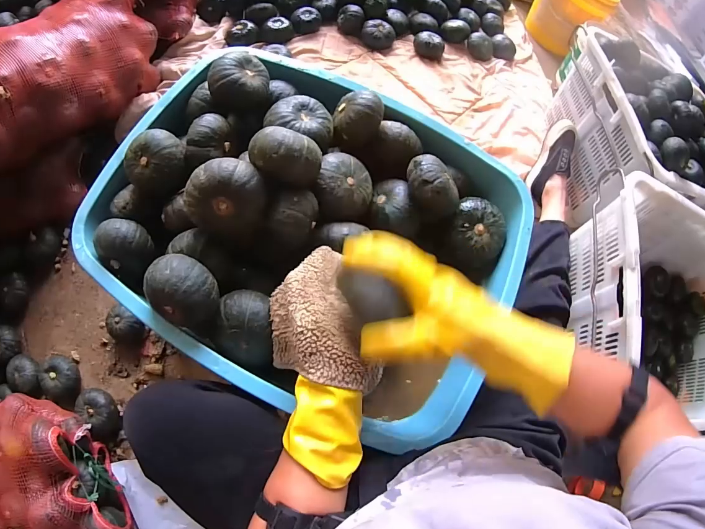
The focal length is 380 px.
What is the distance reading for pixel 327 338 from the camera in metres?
0.380

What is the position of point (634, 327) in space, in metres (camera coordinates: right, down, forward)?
(0.451, 0.104, 0.476)

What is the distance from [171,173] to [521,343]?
1.492 feet

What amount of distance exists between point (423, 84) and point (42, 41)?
963 mm

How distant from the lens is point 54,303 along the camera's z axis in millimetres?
683

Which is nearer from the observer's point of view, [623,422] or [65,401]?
[623,422]

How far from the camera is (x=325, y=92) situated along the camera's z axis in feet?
1.813

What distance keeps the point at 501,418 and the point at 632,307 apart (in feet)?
0.907

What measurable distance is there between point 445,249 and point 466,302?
198mm

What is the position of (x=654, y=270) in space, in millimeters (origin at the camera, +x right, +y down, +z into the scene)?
(822, 30, 788)

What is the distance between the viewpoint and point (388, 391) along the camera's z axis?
0.532 m

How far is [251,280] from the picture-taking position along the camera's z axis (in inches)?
21.00

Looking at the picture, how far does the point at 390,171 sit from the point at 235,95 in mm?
269

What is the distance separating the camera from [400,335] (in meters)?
0.346

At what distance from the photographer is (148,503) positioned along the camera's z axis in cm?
57.3

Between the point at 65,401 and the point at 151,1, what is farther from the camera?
the point at 151,1

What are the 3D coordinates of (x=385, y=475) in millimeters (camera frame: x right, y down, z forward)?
(43, 238, 384)

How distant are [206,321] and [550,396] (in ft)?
1.268

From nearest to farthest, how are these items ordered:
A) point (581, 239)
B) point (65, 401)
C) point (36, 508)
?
point (36, 508) → point (65, 401) → point (581, 239)

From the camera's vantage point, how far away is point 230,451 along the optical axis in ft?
1.104

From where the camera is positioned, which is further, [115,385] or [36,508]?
[115,385]

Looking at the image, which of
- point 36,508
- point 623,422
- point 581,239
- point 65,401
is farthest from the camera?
point 581,239

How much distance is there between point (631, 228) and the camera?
52.7 cm
